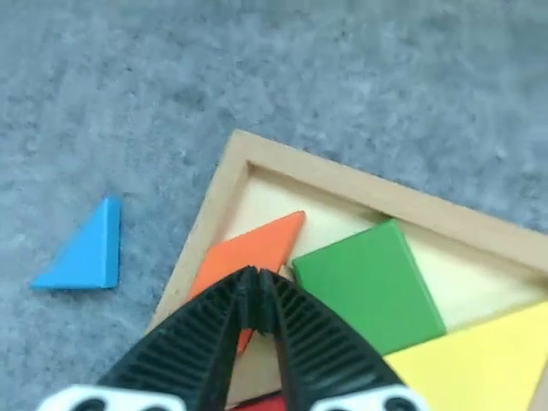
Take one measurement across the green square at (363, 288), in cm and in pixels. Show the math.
Physical span ≈ 3.4 cm
Edge pixels: (343, 240), (391, 352)
Span in the image = sqrt((391 - 343)^2 + (352 - 240)^2) = 122 px
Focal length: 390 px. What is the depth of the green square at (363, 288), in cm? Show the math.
Depth = focal length * physical span / span in the image = 390 * 3.4 / 122 = 10.9 cm
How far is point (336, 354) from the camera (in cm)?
8.8
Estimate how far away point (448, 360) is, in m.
0.106
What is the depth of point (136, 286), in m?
0.143
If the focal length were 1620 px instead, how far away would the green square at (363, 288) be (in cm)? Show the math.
Depth = focal length * physical span / span in the image = 1620 * 3.4 / 122 = 45.1 cm
